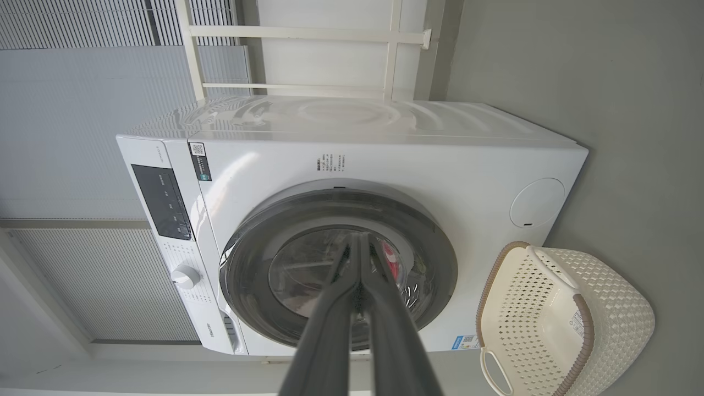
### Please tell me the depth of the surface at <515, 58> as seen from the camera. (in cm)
62

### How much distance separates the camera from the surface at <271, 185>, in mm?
425

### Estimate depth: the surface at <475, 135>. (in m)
0.45

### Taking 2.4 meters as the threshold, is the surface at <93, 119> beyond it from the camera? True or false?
False

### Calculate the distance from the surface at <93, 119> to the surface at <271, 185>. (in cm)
111

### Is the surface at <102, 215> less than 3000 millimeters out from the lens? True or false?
True

